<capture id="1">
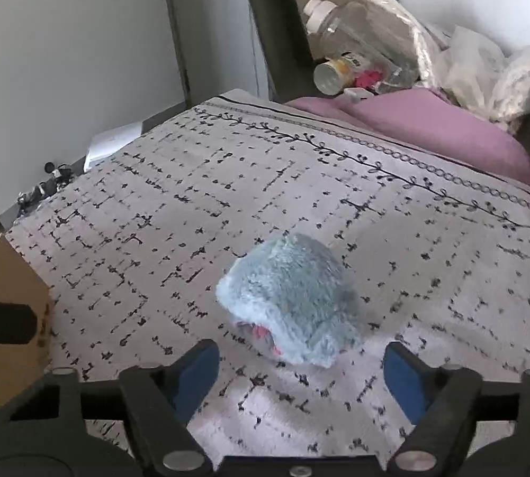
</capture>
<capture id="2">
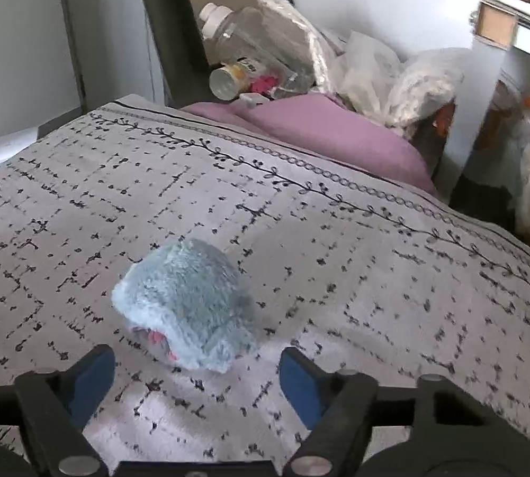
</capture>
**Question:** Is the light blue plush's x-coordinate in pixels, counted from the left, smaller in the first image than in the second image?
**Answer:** No.

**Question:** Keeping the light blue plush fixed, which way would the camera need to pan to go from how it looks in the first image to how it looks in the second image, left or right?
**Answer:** Right.

